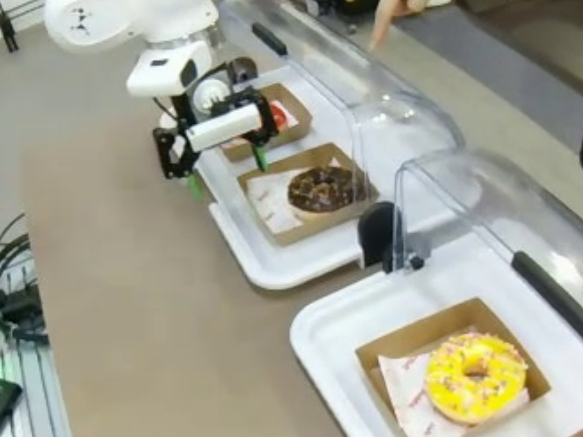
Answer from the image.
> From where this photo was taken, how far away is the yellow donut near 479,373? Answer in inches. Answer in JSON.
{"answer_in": 22.4}
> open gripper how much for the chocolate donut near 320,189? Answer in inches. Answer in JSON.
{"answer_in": 3.3}
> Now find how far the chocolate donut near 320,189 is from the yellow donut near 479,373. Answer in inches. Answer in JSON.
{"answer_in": 12.8}
